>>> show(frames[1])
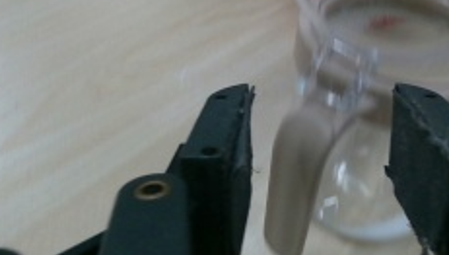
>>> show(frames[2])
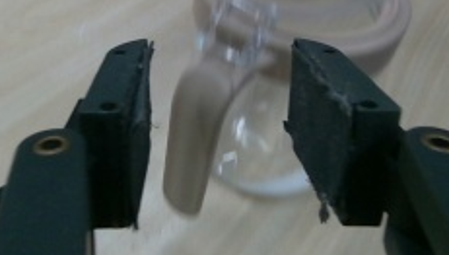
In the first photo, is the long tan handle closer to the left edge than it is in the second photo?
no
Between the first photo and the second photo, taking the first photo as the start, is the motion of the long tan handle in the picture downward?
no
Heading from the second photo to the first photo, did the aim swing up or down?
up
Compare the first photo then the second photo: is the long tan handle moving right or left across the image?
left
